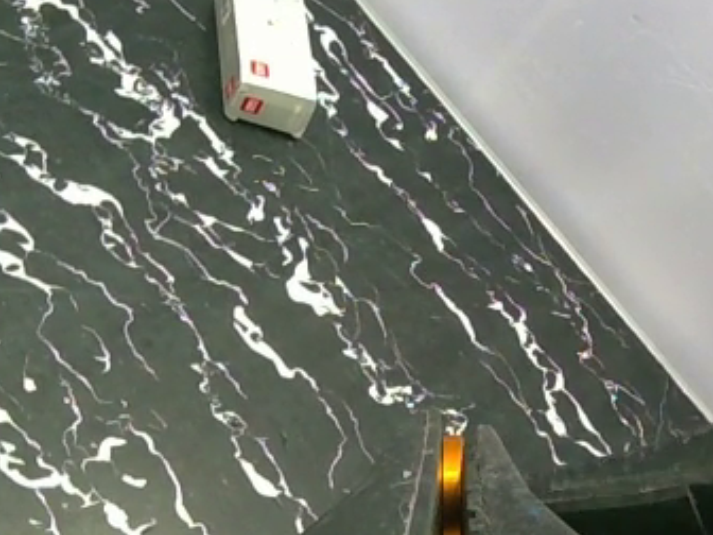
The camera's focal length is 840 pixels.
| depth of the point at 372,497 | 0.102 meters. |
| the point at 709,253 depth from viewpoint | 0.635 meters. |
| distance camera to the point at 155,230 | 0.500 meters. |
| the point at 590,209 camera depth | 0.693 meters. |
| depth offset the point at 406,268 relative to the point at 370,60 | -0.106 meters. |
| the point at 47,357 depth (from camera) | 0.430 meters. |
